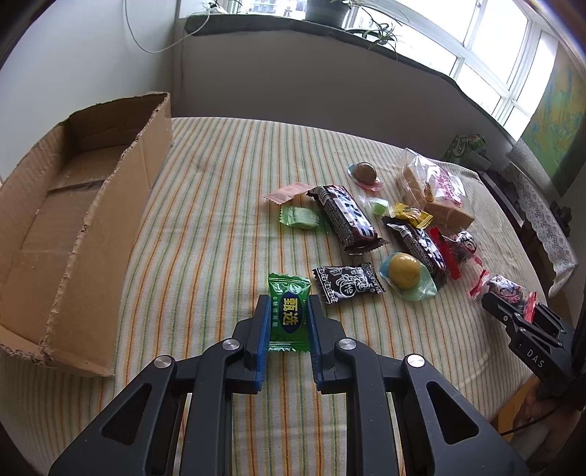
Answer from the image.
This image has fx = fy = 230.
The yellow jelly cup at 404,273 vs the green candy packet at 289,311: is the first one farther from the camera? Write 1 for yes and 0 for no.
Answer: 1
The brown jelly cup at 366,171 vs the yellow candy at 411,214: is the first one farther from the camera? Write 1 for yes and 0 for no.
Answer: 1
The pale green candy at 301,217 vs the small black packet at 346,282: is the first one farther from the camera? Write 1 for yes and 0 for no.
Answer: 1
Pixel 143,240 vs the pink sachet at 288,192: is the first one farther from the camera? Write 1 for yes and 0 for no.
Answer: 0
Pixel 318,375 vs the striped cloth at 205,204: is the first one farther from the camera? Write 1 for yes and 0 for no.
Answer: 0
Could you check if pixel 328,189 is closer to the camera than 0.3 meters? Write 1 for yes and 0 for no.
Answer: 1
